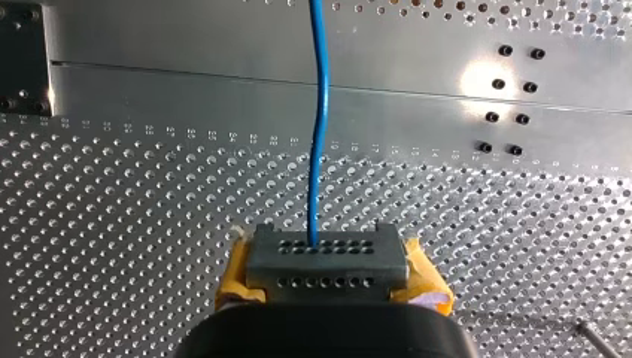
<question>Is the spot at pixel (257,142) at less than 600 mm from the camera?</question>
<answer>Yes.</answer>
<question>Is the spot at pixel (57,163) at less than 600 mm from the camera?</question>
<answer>Yes.</answer>
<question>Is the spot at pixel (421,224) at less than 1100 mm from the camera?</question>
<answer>Yes.</answer>
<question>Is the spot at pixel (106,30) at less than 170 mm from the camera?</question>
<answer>No.</answer>
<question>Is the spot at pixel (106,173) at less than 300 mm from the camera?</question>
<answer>No.</answer>
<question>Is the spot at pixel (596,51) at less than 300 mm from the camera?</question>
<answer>No.</answer>
